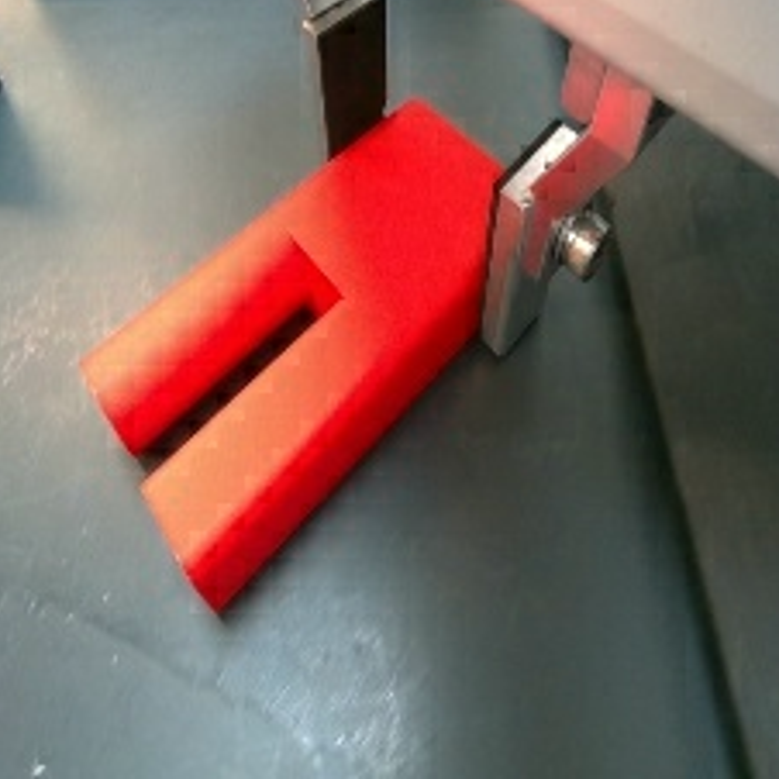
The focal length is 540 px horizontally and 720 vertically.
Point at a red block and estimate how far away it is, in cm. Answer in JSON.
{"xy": [387, 243], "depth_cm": 13.9}
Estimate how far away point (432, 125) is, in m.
0.160
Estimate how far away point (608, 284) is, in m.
0.145
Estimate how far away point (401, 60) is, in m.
0.196
